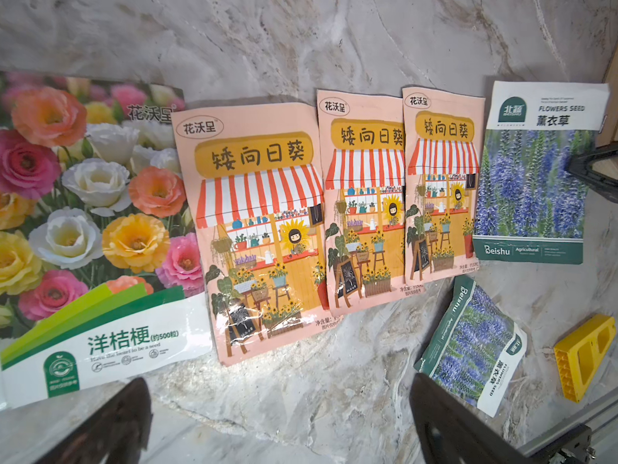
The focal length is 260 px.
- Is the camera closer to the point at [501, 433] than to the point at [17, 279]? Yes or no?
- No.
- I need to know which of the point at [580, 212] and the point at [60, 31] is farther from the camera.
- The point at [580, 212].
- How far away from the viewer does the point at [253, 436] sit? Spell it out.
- Two hundred three millimetres.
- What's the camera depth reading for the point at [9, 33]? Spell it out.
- One hundred twenty-five millimetres.
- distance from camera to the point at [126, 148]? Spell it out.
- One hundred fifty-two millimetres.
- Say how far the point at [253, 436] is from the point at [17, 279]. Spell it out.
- One hundred ninety-three millimetres.
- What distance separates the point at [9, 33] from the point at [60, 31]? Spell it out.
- Twenty-three millimetres.
